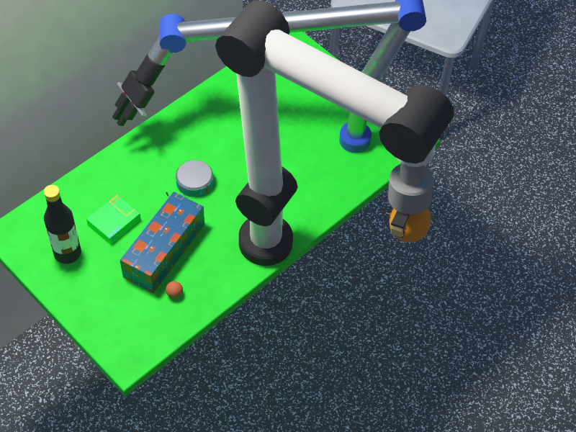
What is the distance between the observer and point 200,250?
239.3 centimetres

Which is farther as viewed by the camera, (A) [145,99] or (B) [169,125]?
(B) [169,125]

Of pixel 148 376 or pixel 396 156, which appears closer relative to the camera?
pixel 396 156

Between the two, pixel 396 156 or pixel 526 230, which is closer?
pixel 396 156

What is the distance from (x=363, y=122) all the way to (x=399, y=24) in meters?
0.329

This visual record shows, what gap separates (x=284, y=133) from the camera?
8.465ft

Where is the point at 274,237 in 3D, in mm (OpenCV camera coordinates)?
(-28, 45, 2331)

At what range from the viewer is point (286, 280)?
334.0 cm

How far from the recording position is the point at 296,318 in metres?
3.267

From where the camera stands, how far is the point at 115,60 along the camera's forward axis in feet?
8.839

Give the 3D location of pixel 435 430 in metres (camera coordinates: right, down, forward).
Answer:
(0.417, 0.604, 3.081)

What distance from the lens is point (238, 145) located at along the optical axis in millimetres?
2556

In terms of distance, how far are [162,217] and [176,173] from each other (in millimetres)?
152

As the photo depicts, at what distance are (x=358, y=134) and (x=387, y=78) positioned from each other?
133.6 centimetres

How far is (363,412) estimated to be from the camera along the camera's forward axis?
3104 millimetres

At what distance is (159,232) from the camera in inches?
91.71

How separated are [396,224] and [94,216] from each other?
764 millimetres

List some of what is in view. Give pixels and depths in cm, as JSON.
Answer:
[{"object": "can", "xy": [194, 178], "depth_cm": 245.7}, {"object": "ball", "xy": [174, 289], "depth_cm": 229.6}]
